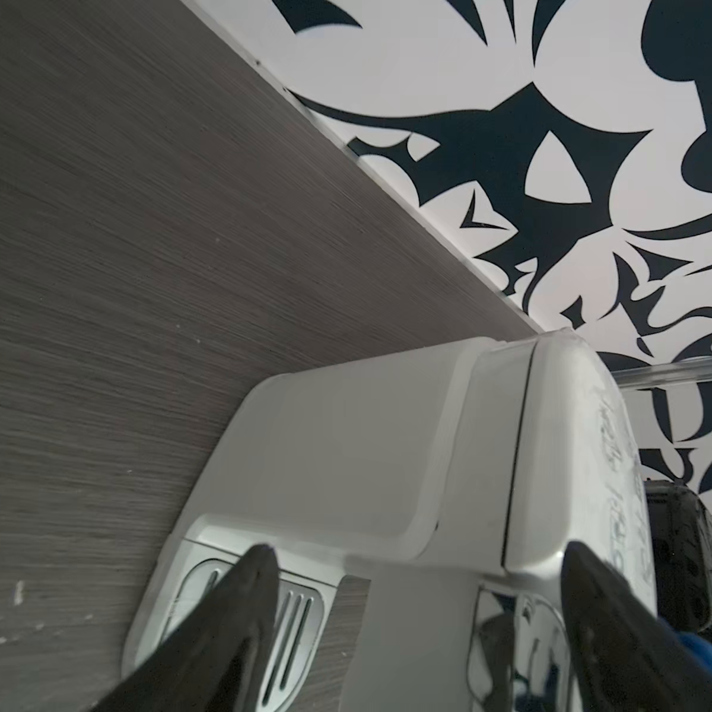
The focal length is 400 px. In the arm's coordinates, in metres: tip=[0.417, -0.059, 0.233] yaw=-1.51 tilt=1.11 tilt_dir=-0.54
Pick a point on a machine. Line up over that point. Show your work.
Machine: pixel (384, 461)
Going straight down, the gripper lands at: (131, 533)
Gap right in the picture ≈ 0.041 m
Gap up in the picture ≈ 0.029 m
Picture right, in the arm's axes = (cos(yaw), sin(yaw)) = (cos(-1.51), sin(-1.51)) = (0.061, -0.998)
Picture up, in the arm's axes = (-sin(yaw), cos(yaw)) = (0.998, 0.061)
Move = gap right * picture right + gap up * picture up = 0.041 * (0.061, -0.998) + 0.029 * (0.998, 0.061) = (0.031, -0.039) m
Goal = tip + move = (0.417, -0.059) + (0.031, -0.039) = (0.448, -0.098) m
Distance to move = sqrt(0.031^2 + (-0.039)^2) = 0.050 m
Lined up before moving (within 0.02 m)? 0.050 >= 0.02, so no
